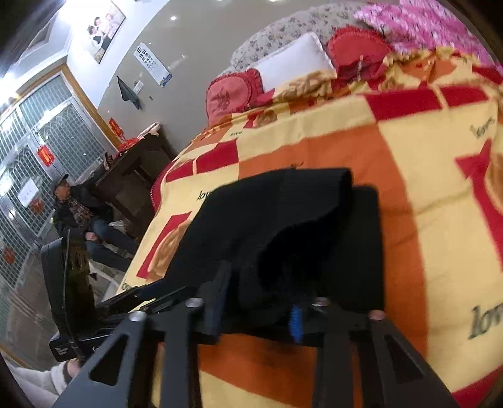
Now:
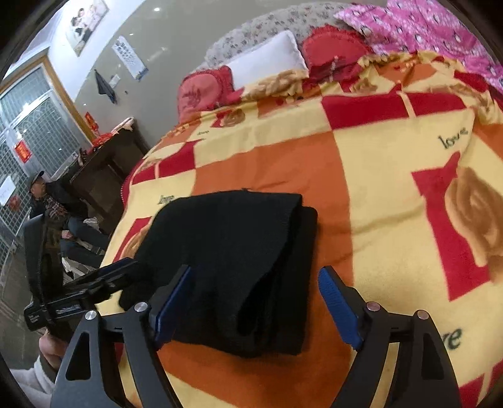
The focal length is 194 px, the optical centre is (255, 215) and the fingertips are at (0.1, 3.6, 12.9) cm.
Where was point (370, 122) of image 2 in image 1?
[410, 114]
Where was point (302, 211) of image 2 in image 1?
[358, 189]
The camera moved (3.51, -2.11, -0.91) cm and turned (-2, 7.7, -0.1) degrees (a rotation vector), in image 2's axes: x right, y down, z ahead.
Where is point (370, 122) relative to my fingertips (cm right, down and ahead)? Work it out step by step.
Match in image 1: (410, 114)
Lens distortion: too large to triangulate
Estimated depth ≈ 21.2 cm
Right of the camera ≈ 16.0 cm
Down from the camera ≈ -13.0 cm
From the fingertips = (right, down, depth) − fingertips = (16.0, -13.0, 21.2) − (0.1, 3.6, 12.9) = (15.9, -16.6, 8.3) cm
If I closed now, would that point be between the fingertips? no
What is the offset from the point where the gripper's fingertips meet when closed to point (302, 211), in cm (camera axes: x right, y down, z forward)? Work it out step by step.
Match in image 1: (358, 189)
Lens distortion: too large to triangulate
Estimated depth ≈ 15.3 cm
Right of the camera = (x − centre x) × depth / focal length = (302 − 255) × 15.3 / 194 = 3.7 cm
Down from the camera = (y − centre y) × depth / focal length = (211 − 215) × 15.3 / 194 = -0.3 cm
From the fingertips = (right, down, depth) − fingertips = (3.7, -0.3, 15.3) − (0.1, 3.6, 12.9) = (3.6, -3.9, 2.4) cm
If I closed now, would that point be between the fingertips? no
